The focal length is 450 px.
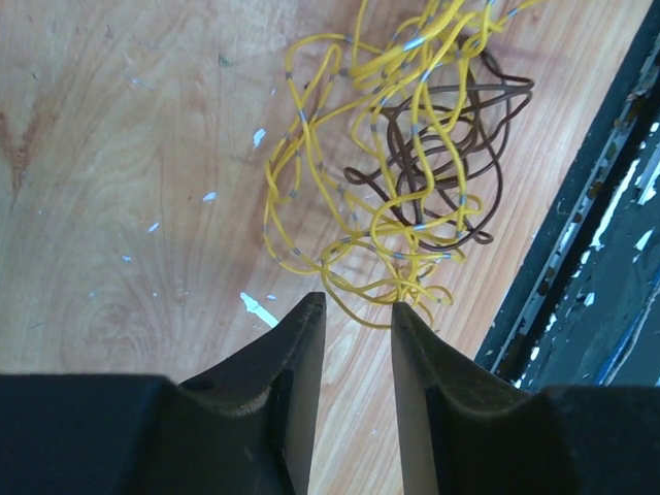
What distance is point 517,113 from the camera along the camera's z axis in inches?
7.13

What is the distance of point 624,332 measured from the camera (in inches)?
9.89

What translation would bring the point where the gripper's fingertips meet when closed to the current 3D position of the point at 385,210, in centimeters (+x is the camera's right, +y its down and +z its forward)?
(1.2, -3.4, 2.0)

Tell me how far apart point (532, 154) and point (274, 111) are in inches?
4.50

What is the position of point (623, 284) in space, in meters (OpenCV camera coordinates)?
(0.166, 0.021, 0.239)

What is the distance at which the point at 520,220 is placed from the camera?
20.1 cm

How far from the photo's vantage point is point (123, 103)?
139mm

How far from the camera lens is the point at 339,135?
0.162 metres

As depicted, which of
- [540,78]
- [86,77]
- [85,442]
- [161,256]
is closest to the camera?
[85,442]

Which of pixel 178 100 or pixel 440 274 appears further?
pixel 440 274

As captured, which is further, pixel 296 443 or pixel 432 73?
pixel 432 73

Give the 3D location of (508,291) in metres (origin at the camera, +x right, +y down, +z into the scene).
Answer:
(0.095, 0.023, 0.229)

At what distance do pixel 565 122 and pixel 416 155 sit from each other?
0.251ft

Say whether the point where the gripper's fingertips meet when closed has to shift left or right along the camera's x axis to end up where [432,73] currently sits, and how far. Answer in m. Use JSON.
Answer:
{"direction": "right", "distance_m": 0.029}

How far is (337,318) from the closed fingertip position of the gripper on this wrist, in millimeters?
42

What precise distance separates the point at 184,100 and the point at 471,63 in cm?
10.6

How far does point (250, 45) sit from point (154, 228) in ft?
0.223

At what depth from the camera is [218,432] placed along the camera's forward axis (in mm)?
48

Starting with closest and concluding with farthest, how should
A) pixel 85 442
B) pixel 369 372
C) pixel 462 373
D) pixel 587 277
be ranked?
pixel 85 442, pixel 462 373, pixel 369 372, pixel 587 277

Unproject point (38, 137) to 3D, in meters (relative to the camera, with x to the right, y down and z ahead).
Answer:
(-0.085, -0.032, 0.136)

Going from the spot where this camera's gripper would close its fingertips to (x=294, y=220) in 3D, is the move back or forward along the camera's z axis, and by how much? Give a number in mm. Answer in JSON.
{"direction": "forward", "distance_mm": 19}

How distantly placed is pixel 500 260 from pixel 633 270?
9.6 cm

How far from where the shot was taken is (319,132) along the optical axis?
160mm

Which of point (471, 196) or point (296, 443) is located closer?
point (296, 443)

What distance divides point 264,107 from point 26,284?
0.315ft

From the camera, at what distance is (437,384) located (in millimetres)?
77

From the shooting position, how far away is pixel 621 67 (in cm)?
19.7
